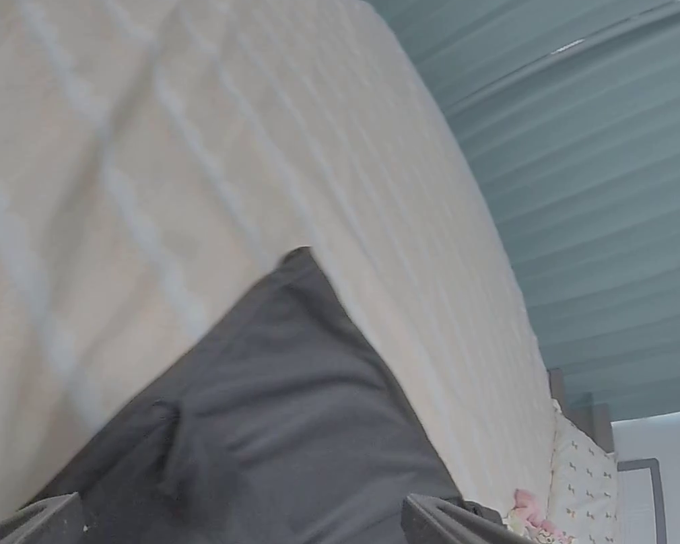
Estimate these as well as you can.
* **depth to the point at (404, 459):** 30.6cm
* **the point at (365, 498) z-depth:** 24.7cm
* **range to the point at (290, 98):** 36.6cm
